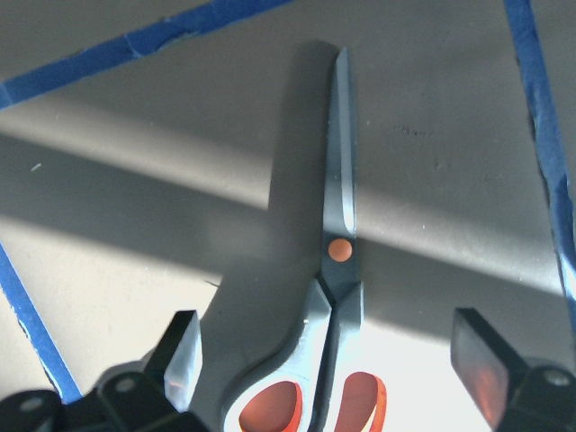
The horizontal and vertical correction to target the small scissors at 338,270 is 1 centimetre to the right and 1 centimetre up.
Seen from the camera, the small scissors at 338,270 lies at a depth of 18 centimetres.
